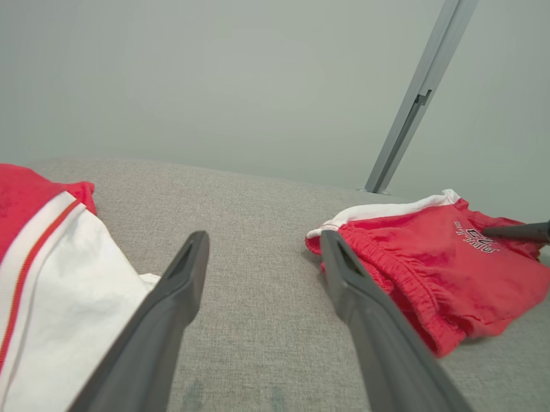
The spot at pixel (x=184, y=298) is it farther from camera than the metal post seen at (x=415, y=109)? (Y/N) N
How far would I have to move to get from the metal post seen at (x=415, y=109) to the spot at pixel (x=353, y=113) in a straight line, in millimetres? 148 millimetres
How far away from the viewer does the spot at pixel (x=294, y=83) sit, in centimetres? 59.4 centimetres
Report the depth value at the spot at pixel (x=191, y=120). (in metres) 0.616 metres
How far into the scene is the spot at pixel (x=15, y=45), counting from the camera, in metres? 0.508 metres
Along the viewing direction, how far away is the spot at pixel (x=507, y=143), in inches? 27.7 inches
